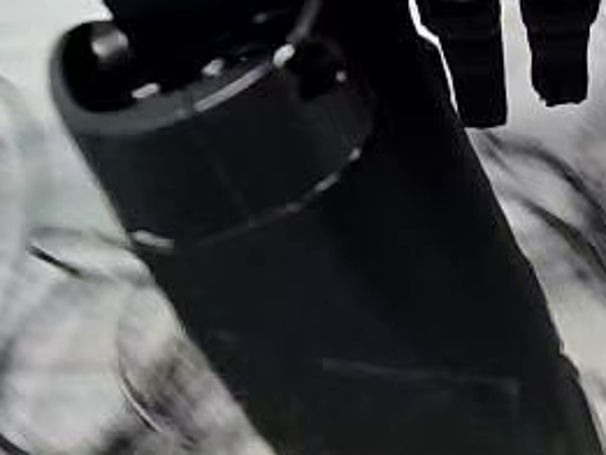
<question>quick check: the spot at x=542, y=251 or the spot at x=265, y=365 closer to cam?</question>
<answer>the spot at x=265, y=365</answer>
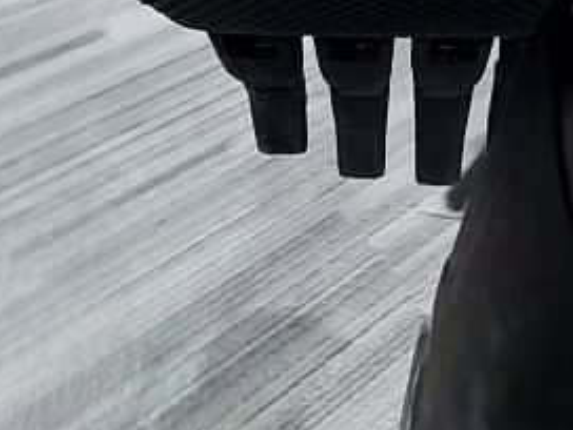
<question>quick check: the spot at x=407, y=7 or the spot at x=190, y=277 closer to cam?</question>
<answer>the spot at x=407, y=7</answer>
